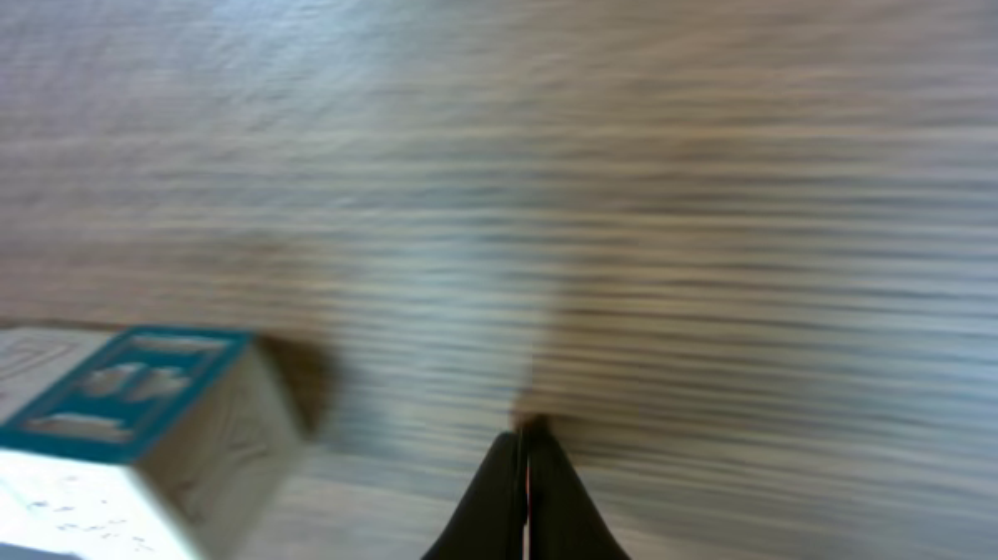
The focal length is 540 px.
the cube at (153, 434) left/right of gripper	left
